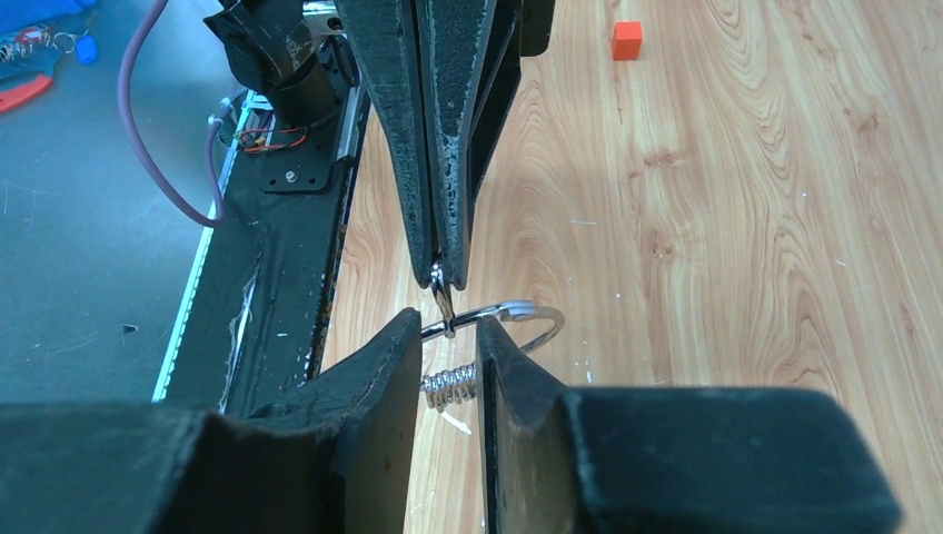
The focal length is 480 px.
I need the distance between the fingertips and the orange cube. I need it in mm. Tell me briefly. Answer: Approximately 429 millimetres.
